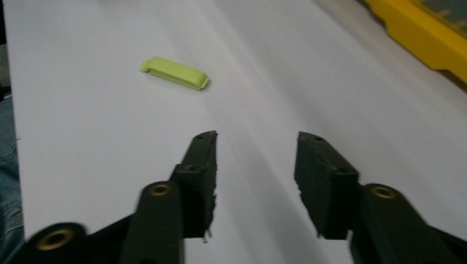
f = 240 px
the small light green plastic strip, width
roughly 1.6 centimeters
